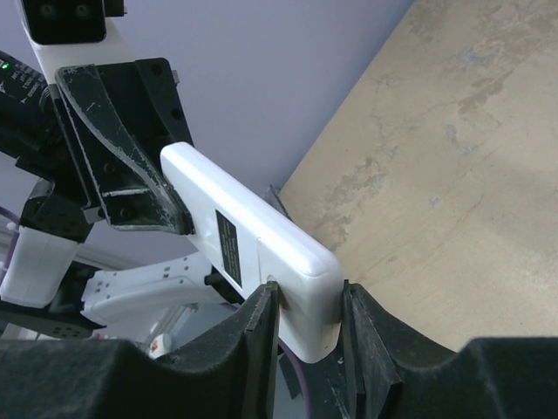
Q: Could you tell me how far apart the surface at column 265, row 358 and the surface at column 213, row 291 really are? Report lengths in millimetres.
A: Looks like 408 mm.
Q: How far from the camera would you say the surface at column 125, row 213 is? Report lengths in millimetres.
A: It's roughly 251 mm from the lens.
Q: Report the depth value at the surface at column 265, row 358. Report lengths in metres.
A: About 0.087 m.
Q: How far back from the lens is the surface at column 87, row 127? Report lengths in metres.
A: It's about 0.240 m away.
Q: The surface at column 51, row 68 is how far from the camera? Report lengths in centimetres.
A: 24.5 cm.
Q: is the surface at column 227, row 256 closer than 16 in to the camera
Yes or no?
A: Yes.
